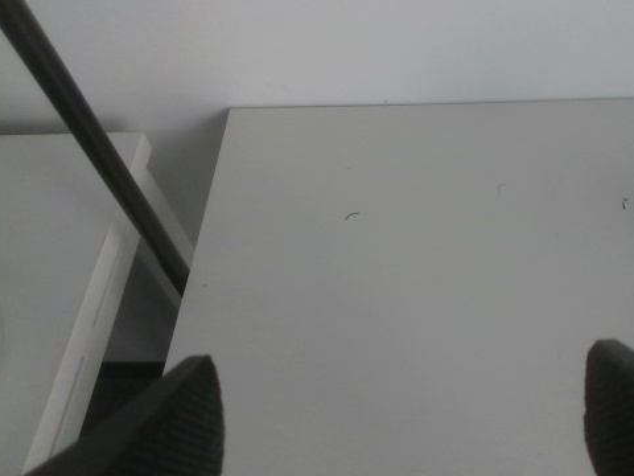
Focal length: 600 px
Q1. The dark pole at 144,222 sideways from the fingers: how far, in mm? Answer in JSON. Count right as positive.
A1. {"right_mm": -192}

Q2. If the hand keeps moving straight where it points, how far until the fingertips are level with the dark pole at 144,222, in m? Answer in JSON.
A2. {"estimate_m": 0.337}

